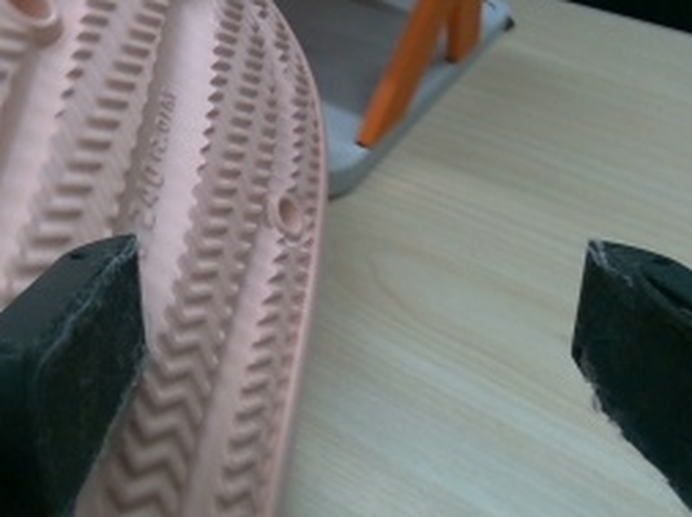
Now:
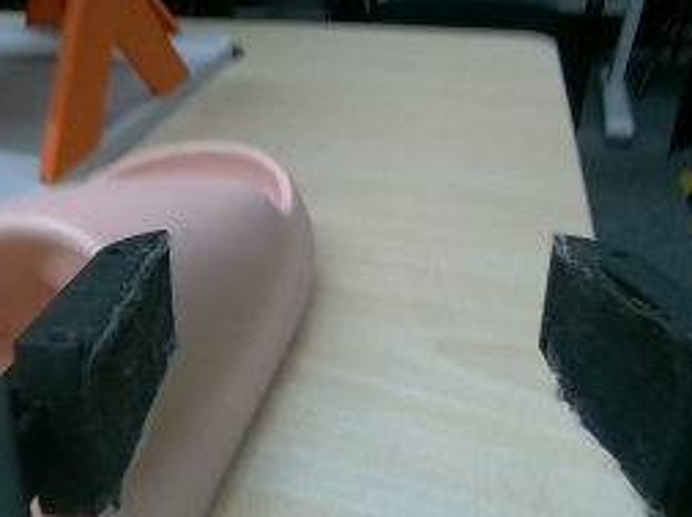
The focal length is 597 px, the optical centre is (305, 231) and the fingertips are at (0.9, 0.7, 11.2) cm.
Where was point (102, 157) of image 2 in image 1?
[404, 124]
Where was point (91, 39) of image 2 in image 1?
out of view
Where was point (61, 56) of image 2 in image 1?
[413, 5]
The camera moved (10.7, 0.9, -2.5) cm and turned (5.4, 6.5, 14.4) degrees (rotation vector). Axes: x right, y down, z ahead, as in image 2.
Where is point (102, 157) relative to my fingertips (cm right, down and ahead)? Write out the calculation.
In image 1: (404, 124)
Lens distortion: small
Corrected for the turn = (404, 124) rotated by (-5.4, -6.5, -14.4) degrees = (313, 169)
Parallax in x = 313 − 102 = 211 px
Pixels from centre = 313 − 305 = 8 px
Depth = (focal length × move right − pixels from centre × move ahead) / parallax = (597 × 10.7 − 8 × (-2.5)) / 211 = (6387.9 − (-20)) / 211 = 6407.9 / 211 = 30.4 cm
Right of the camera = (x − centre x) × depth / focal length = (102 − 305) × 30.4 / 597 = -10.3 cm
Down from the camera = (y − centre y) × depth / focal length = (157 − 231) × 30.4 / 597 = -3.8 cm
Offset = (right, down, depth) − fingertips = (-10.3, -3.8, 30.4) − (0.9, 0.7, 11.2) = (-11.2, -4.5, 19.2) cm
Between the fingers? no
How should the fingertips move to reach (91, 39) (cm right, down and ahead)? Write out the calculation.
In image 1: out of view, so can't triangulate
Depth ≈ 28.0 cm
Right of the camera = (x − centre x) × depth / focal length = (91 − 305) × 28.0 / 597 = -10.0 cm
Down from the camera = (y − centre y) × depth / focal length = (39 − 231) × 28.0 / 597 = -9.0 cm
Offset = (right, down, depth) − fingertips = (-10.0, -9.0, 28.0) − (0.9, 0.7, 11.2) = (-10.9, -9.7, 16.8) cm
Between the fingers? no
